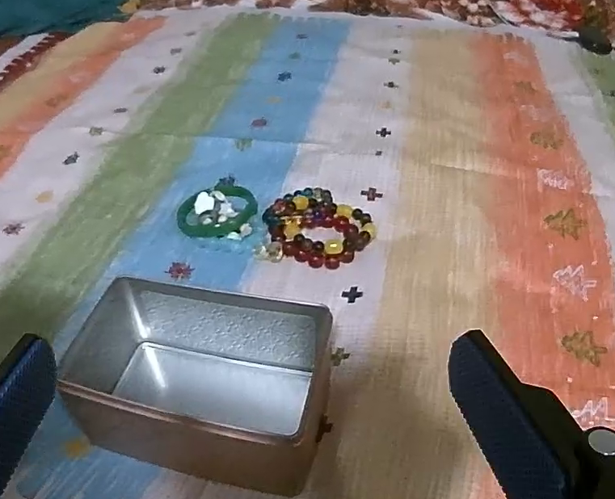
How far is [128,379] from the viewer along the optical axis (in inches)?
12.50

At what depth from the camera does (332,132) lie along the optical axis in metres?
0.532

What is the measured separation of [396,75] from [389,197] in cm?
25.8

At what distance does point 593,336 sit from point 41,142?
2.024ft

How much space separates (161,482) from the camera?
0.263 metres

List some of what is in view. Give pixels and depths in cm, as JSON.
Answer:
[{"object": "striped cloth", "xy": [465, 180], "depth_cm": 46.5}]

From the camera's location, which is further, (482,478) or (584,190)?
(584,190)

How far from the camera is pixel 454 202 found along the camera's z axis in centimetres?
44.3

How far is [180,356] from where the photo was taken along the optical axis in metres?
0.333

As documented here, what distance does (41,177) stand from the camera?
48.8 centimetres

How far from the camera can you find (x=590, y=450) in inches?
2.81

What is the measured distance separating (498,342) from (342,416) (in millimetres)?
127

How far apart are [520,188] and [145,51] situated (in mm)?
591

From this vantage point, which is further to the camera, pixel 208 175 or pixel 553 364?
pixel 208 175

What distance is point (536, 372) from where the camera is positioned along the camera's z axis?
1.044ft

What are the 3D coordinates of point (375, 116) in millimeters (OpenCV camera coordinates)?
(79, -150, 552)

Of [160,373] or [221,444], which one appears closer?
[221,444]

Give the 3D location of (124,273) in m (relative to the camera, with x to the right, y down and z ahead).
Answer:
(-0.150, 0.021, 0.392)
